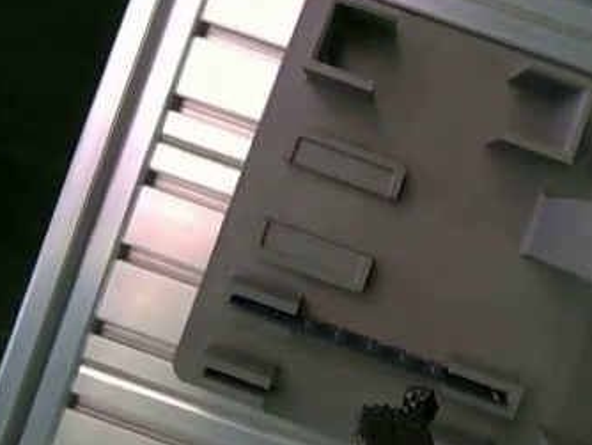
**Looking at this photo, what's the depth of the grey holder block at (x=474, y=206) (centimeters)? Use a full sentence.**
Looking through the camera, the grey holder block at (x=474, y=206) is about 34.1 centimeters away.

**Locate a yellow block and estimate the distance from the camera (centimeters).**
I'd need a view that shows the yellow block, and this one doesn't.

**Are the camera and the spot at pixel (x=132, y=374) less than 30 centimeters apart? Answer yes or no.**
No.

